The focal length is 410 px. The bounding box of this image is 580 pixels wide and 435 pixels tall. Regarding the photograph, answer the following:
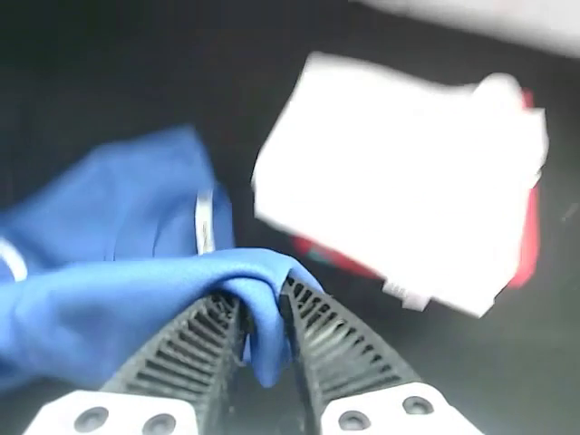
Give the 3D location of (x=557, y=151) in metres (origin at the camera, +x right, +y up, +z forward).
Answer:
(0.237, 0.052, 0.358)

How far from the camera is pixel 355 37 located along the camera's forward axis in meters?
0.36

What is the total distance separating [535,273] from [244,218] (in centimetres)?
22.9

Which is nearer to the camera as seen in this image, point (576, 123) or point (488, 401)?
point (488, 401)

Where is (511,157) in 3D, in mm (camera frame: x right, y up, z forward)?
(141, 34, 257)

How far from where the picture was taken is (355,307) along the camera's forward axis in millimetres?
294

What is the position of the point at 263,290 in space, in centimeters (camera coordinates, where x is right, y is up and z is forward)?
(-0.6, -2.3, 11.8)

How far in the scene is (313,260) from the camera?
0.29 metres

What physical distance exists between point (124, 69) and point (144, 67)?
0.047ft

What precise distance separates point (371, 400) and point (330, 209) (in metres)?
0.18

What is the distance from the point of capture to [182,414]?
0.241 feet

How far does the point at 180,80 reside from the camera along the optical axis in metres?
0.32

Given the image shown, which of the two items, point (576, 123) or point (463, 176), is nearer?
point (463, 176)

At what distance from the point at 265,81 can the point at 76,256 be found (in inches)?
7.42

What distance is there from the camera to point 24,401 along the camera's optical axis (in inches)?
9.31

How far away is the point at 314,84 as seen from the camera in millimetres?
287

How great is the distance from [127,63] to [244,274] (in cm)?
25.4

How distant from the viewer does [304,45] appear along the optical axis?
13.57 inches

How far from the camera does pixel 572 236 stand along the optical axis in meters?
0.34

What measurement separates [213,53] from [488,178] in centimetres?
22.2

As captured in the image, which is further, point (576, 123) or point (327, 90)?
point (576, 123)
